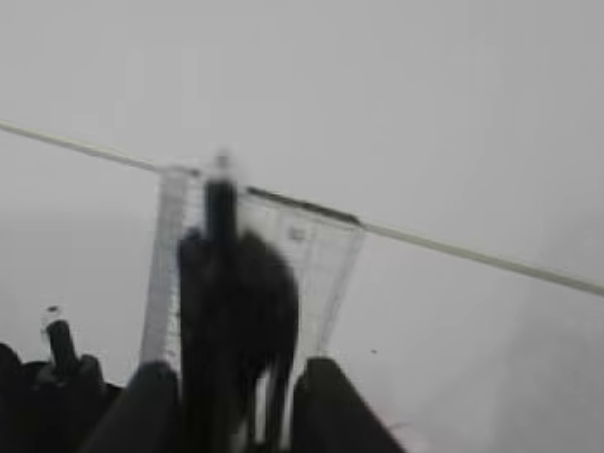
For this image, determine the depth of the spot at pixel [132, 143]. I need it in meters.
0.327
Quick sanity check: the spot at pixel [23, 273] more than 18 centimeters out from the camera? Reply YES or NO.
YES
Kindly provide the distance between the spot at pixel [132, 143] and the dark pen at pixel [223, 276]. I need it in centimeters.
22.9
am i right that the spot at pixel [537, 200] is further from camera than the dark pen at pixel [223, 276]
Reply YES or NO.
YES
